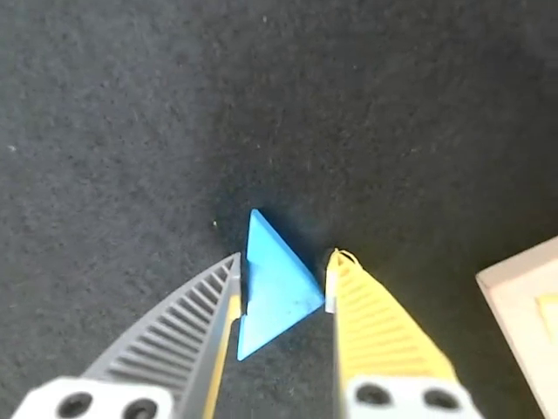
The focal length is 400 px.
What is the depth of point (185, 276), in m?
0.111
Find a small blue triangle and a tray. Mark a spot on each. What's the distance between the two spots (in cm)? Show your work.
Small blue triangle: at (275, 289), depth ~ 11.0 cm
Tray: at (516, 296), depth ~ 10.5 cm
Difference across the image ~ 6.3 cm
Depth difference = 11.0 - 10.5 = 0.5 cm
Total distance = sqrt(difference across the image**2 + depth difference**2) = sqrt(6.3**2 + 0.5**2) = 6.3 cm
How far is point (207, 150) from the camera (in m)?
0.096
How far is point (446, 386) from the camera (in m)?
0.073
